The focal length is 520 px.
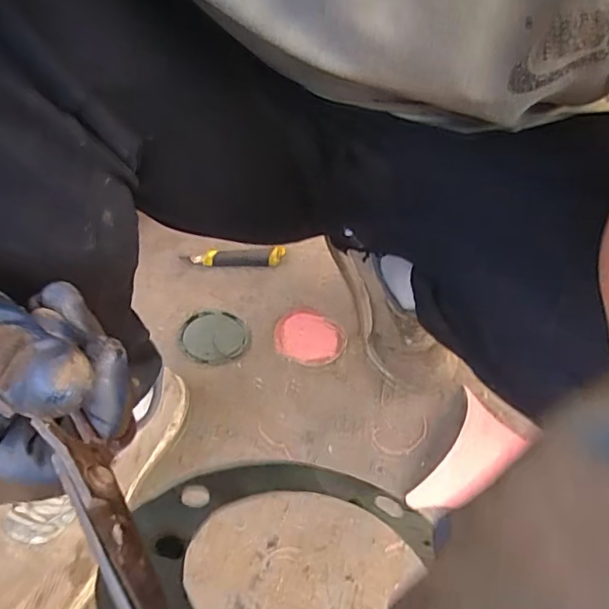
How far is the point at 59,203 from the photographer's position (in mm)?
267

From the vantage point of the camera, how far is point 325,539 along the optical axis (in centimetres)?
55.2

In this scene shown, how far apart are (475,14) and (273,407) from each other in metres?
0.52

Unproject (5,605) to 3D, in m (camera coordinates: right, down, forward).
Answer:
(-0.253, 0.255, 0.440)

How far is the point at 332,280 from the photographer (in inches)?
32.48

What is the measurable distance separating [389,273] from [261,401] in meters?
0.23

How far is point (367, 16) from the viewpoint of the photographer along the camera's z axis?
0.22 meters

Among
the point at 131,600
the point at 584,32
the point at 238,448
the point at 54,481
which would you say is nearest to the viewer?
the point at 131,600

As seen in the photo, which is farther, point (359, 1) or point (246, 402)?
point (246, 402)

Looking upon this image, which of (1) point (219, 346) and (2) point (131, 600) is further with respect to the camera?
(1) point (219, 346)

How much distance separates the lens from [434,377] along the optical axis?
68.3 cm

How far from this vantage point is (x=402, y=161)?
1.245 feet

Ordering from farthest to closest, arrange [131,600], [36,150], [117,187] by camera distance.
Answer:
[117,187], [36,150], [131,600]

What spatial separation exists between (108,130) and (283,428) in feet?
1.48

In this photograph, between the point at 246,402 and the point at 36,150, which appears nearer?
the point at 36,150

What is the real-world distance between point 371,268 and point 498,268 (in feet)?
0.88

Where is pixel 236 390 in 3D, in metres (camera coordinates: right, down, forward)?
(-0.088, 0.111, 0.671)

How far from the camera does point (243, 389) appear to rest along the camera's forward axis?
67.4cm

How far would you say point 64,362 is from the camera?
0.16 metres

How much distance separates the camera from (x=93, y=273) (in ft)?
1.03

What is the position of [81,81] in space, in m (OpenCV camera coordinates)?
(-0.102, -0.102, 0.238)

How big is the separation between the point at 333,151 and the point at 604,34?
0.622 feet

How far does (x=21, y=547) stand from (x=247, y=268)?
1.595 ft
